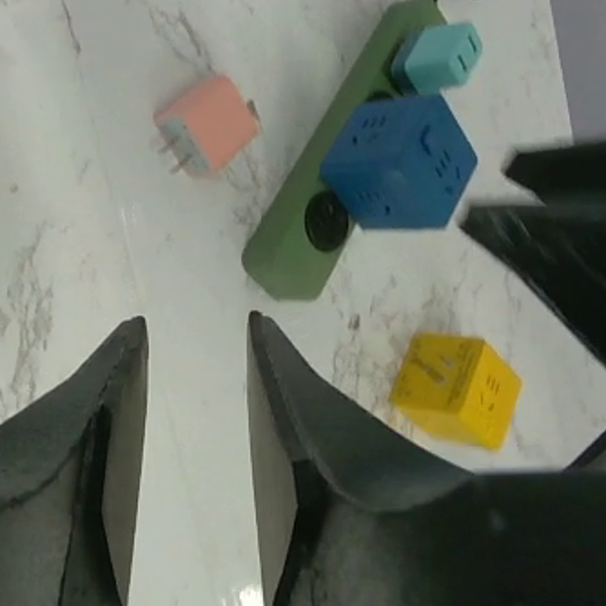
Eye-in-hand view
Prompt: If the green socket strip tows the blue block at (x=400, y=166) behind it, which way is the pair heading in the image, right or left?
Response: left

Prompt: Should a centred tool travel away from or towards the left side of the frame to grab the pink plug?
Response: towards

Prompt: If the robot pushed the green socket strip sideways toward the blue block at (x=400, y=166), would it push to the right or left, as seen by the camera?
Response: right

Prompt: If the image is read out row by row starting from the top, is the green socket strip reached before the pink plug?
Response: no

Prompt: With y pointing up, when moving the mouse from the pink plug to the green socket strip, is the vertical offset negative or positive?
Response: negative

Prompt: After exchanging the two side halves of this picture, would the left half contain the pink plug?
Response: no

